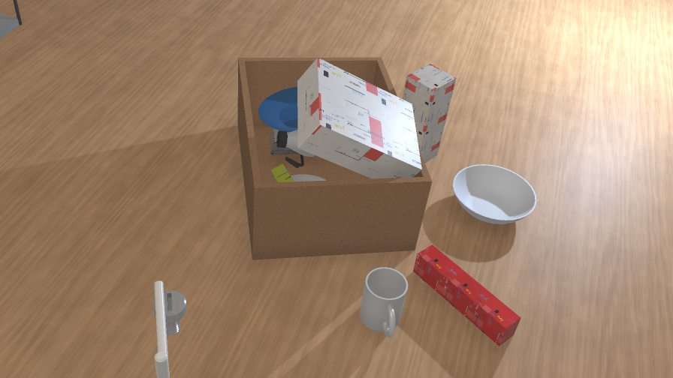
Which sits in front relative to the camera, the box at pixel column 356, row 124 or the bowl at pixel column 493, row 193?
It looks like the box is nearer.
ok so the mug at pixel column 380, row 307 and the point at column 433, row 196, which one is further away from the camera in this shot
The point at column 433, row 196 is further.
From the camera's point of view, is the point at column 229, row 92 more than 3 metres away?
No
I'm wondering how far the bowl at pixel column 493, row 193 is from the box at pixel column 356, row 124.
~0.41 metres
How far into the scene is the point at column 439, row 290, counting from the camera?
1.21 metres.
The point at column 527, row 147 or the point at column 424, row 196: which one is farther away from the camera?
Farther: the point at column 527, row 147
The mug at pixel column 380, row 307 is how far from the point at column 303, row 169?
About 0.42 metres.
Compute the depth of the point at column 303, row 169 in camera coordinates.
1.43 metres.
